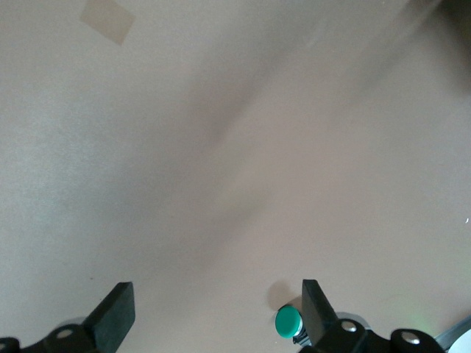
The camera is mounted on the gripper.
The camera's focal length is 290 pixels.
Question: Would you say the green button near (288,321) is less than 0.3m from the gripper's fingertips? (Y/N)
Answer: Y.

